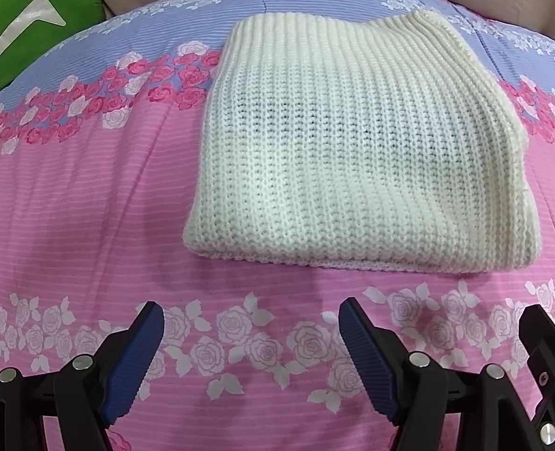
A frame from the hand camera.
the spot at pixel (403, 173) depth value: 153 mm
lens-to-cream knitted garment @ (353, 151) distance: 156 mm
the spot at pixel (114, 206) depth estimate: 190 mm
the spot at pixel (450, 19) camera depth: 327 mm
depth of the spot at pixel (87, 448): 36 mm
